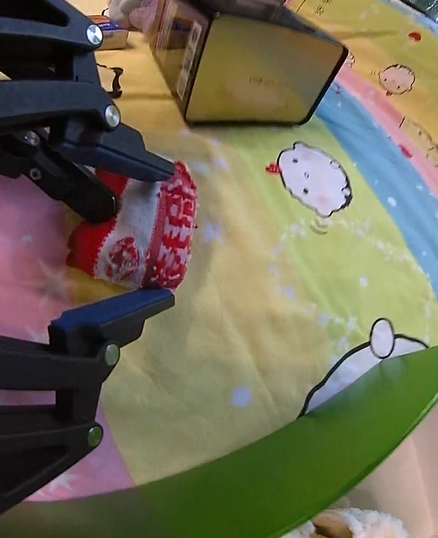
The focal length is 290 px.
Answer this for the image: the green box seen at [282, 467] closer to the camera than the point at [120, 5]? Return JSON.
{"result": true}
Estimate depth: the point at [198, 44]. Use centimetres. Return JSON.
{"result_cm": 13.7}
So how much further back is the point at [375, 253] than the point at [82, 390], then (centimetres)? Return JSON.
{"result_cm": 12.2}
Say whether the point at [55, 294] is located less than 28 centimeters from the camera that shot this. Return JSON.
{"result": true}
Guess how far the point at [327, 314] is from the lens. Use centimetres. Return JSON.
{"result_cm": 16.0}
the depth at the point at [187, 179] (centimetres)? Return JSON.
{"result_cm": 13.1}
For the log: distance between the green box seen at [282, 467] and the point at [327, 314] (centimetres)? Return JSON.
{"result_cm": 10.0}
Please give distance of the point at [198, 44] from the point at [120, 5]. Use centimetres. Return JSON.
{"result_cm": 22.7}
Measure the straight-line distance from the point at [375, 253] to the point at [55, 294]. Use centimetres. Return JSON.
{"result_cm": 21.1}
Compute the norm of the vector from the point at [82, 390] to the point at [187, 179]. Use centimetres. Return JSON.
{"result_cm": 10.1}
